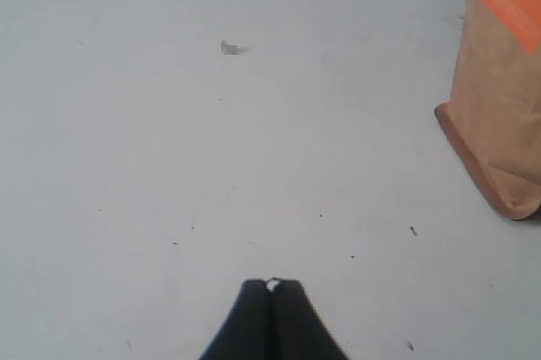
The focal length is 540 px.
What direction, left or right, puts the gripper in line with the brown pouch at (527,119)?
That's right.
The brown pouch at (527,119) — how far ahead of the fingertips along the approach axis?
178 millimetres ahead.
